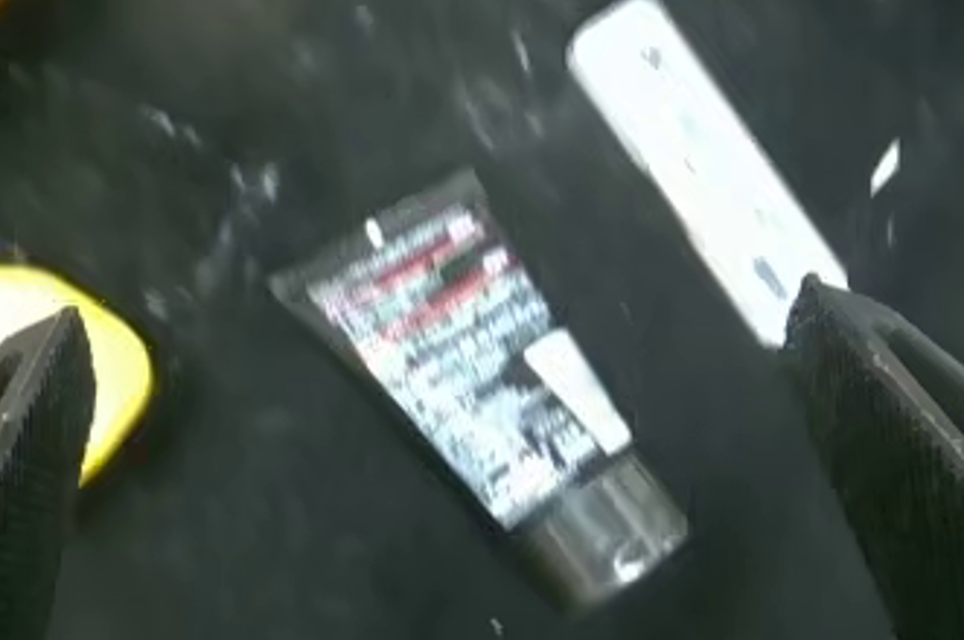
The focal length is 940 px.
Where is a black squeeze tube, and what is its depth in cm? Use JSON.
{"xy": [417, 298], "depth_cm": 28.2}
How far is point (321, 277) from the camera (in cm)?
28.6
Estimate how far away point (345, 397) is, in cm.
28.7
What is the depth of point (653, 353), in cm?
31.6
